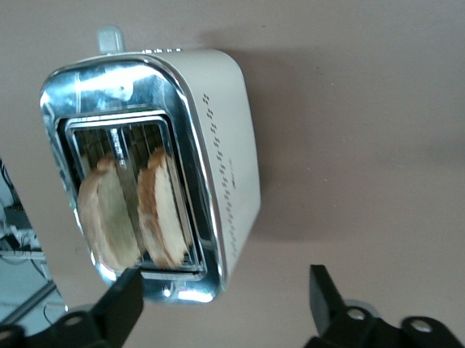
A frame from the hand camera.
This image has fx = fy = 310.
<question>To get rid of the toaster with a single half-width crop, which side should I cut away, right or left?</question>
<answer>Left</answer>
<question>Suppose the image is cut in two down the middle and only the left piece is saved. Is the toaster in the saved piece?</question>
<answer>Yes</answer>
